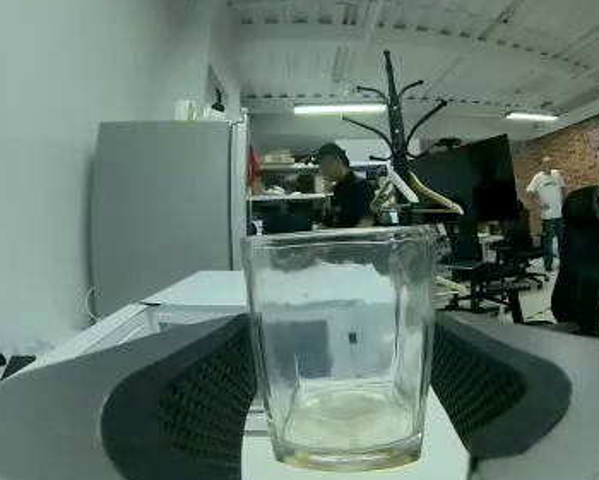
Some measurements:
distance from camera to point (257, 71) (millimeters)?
I'd estimate 2598 millimeters.
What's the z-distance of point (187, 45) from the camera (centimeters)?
I'd say 129.4 centimeters.
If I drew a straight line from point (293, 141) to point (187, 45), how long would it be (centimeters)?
It comes to 231.1 centimeters.
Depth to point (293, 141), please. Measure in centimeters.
It's about 350.4 centimeters away.
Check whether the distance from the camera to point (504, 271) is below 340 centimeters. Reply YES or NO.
YES
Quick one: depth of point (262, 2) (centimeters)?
Estimated at 152.4 centimeters.
